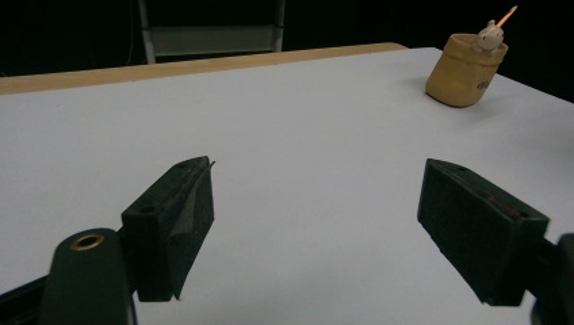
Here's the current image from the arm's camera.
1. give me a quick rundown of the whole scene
Two dark gripper jaws are open over a mostly bare white surface. A tan container with a small pale figure and a thin orange stick at its top stands near the far right edge. Behind the table it's dark, with part of a grey frame visible.
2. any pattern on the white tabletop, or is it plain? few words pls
Plain, no visible pattern
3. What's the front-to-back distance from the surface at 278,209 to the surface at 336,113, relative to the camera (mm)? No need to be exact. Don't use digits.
One hundred thirty millimetres
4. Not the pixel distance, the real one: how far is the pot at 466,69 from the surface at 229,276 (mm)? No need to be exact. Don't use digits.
Three hundred seventy-eight millimetres
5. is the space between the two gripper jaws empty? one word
Yes
